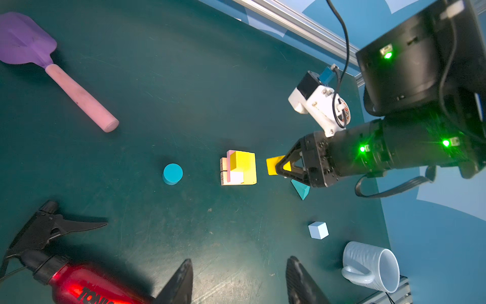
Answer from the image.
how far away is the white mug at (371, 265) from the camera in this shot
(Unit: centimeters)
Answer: Maybe 40.3 centimeters.
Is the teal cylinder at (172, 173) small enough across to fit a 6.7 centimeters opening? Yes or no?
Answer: Yes.
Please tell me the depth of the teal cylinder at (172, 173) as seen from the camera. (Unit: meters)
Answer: Close to 0.279 meters.
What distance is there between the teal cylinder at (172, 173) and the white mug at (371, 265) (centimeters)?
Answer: My estimate is 48.7 centimeters.
